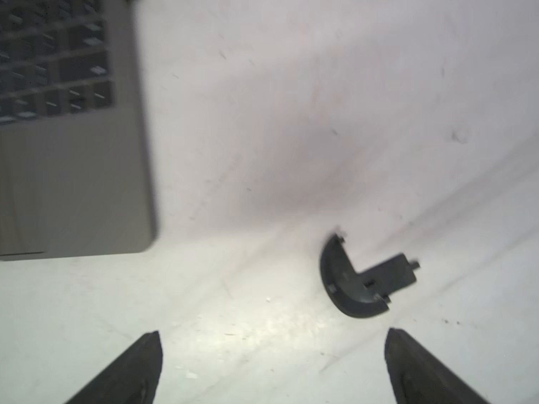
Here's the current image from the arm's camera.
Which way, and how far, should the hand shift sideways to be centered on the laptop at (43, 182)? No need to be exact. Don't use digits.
Left one hundred sixty-eight millimetres
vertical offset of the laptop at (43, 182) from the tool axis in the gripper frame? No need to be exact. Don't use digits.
Up twenty-five millimetres
